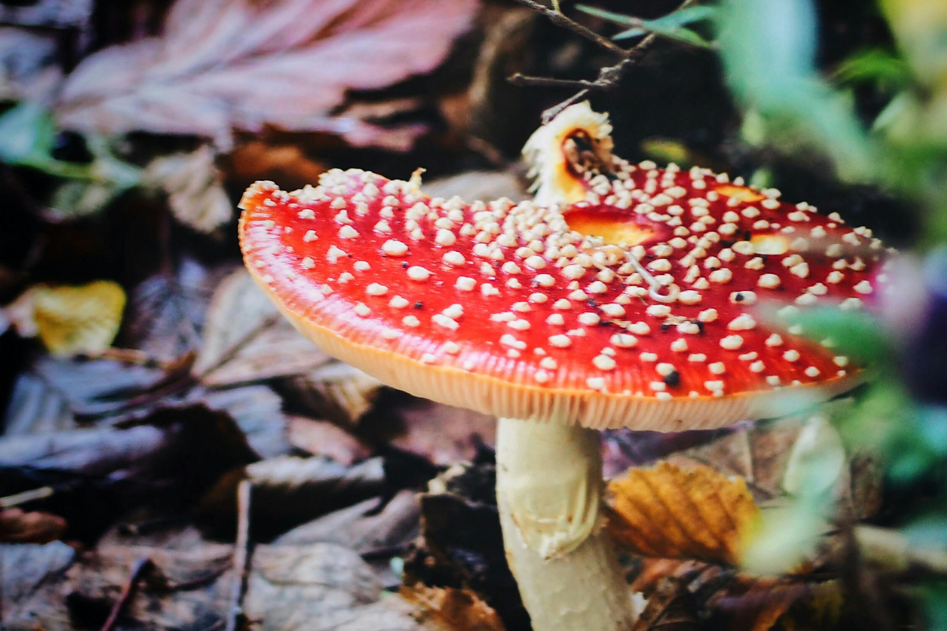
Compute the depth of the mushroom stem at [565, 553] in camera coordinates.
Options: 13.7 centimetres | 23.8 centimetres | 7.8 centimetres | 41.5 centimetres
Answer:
23.8 centimetres
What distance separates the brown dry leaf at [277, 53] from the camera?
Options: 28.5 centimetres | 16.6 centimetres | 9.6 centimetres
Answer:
28.5 centimetres
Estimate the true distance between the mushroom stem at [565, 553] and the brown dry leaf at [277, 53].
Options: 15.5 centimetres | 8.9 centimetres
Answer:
15.5 centimetres
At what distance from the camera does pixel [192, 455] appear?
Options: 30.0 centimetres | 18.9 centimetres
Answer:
30.0 centimetres
